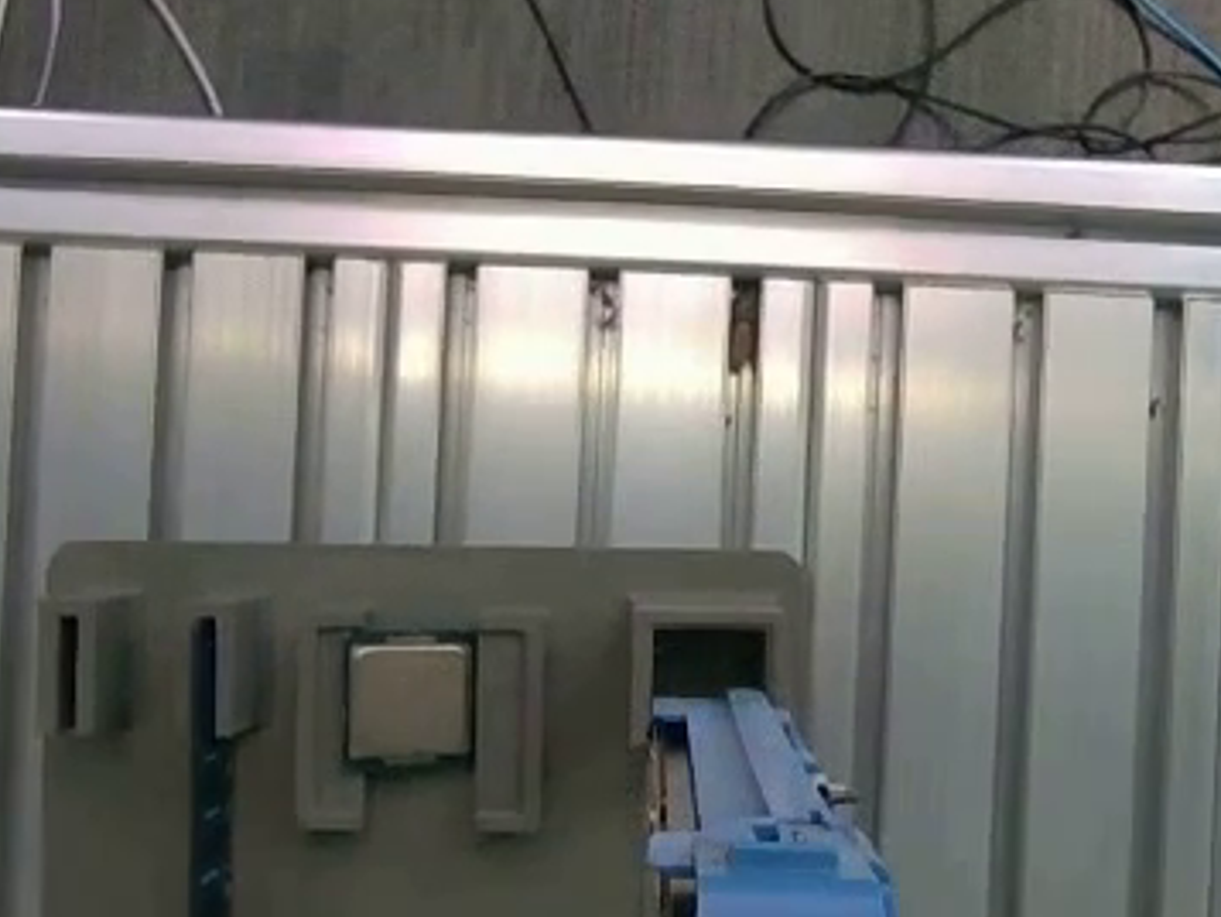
### Is the small square silver chip over 7 centimeters wide? True or false?
false

### Which lateral direction should the small square silver chip be displaced in so that it is horizontally centred in the frame, the camera remaining stationary?
right

